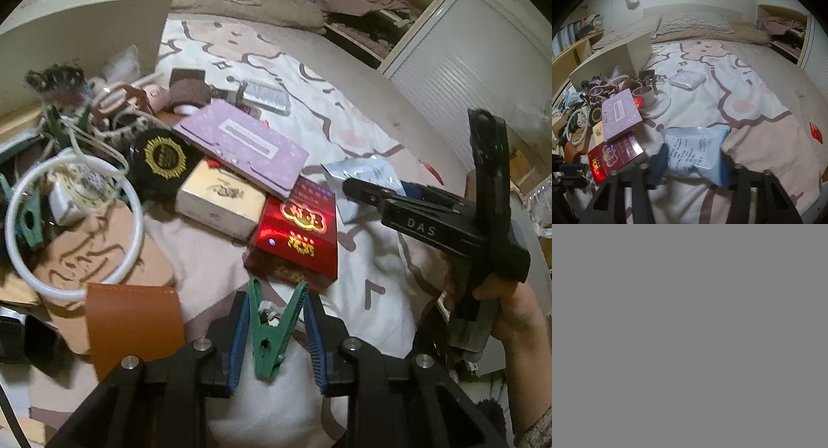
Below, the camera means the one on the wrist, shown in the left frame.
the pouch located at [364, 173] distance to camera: 23.0 centimetres
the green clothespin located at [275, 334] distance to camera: 10.8 centimetres
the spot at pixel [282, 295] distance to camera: 14.7 centimetres
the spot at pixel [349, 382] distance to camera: 6.2 centimetres
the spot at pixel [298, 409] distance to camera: 11.1 centimetres
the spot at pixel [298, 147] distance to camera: 19.9 centimetres
